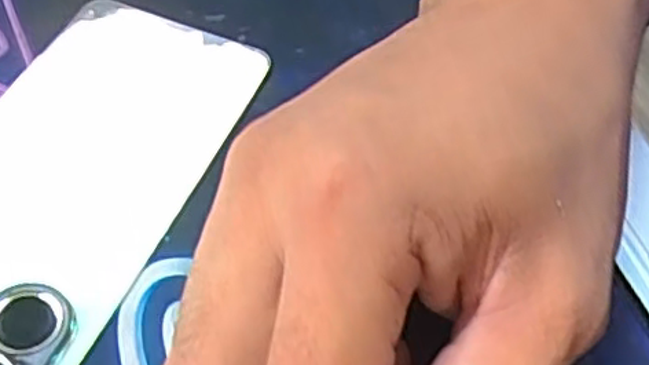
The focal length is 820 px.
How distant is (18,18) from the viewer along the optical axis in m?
0.288

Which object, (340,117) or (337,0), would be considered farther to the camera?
(337,0)

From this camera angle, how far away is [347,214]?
5.78 inches

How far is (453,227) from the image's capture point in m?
0.152

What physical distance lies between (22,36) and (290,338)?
18.6cm

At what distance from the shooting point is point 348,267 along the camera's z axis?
0.147 m

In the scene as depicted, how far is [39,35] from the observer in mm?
288

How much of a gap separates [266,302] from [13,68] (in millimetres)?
157

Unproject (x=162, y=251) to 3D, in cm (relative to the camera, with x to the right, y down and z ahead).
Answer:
(-4.7, 2.0, 23.3)

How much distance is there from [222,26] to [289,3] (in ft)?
0.101

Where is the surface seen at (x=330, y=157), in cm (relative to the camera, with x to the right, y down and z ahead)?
(0.1, -0.5, 15.0)

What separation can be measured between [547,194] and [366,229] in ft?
0.124

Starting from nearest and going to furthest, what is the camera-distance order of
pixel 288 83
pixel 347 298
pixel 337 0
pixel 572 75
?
1. pixel 347 298
2. pixel 572 75
3. pixel 288 83
4. pixel 337 0

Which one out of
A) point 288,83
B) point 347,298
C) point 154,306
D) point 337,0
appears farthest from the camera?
point 337,0

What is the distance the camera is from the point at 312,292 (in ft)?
0.483

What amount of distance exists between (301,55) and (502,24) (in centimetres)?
11.4

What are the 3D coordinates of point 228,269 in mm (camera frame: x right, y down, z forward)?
(-19, 17, 160)

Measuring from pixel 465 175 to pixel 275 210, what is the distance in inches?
1.42

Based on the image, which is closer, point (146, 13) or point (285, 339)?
point (285, 339)

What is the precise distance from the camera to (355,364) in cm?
14.7

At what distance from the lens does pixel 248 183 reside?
16.2 centimetres

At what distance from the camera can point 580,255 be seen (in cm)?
16.3

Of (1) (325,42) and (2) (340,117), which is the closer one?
(2) (340,117)
